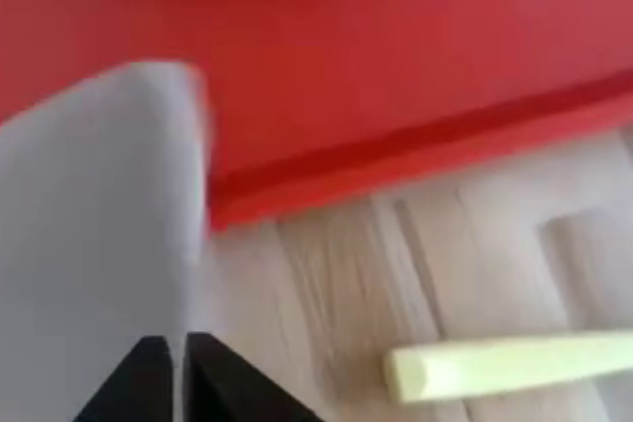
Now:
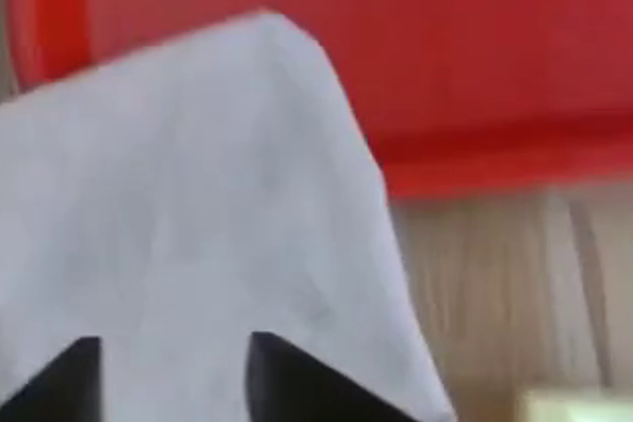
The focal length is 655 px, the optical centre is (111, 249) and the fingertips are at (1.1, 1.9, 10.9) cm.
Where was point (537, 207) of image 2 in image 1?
[371, 208]
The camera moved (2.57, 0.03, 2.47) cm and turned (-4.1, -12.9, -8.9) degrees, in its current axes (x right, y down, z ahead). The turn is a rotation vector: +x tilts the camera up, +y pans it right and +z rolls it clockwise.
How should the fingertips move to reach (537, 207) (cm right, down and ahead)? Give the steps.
Same point in image 1: (371, 208)
Lens distortion: small, but the point shifts too little to triangulate reliably
Depth by eye ≈ 18.5 cm
Right of the camera ≈ 12.2 cm
Down from the camera ≈ -1.2 cm
From the fingertips = (right, down, depth) - fingertips = (12.2, -1.2, 18.5) - (1.1, 1.9, 10.9) = (11.1, -3.1, 7.6) cm
Would the fingertips close on that exact spot? no
